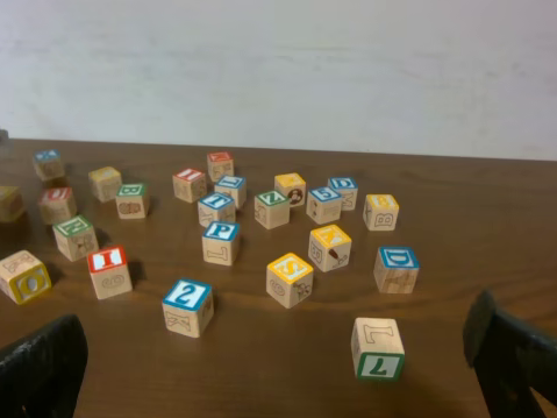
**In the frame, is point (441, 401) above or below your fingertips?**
Below

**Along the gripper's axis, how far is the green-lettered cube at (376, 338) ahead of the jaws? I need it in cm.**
12.4 cm

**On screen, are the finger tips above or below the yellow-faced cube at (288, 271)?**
Below

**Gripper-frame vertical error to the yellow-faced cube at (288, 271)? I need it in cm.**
10.6 cm down

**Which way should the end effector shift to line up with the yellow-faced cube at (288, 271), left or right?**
Right

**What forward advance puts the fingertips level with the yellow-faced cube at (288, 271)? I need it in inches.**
7.5 in

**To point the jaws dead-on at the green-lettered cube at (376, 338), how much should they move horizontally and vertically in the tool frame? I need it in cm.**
7.1 cm right; 11.5 cm down

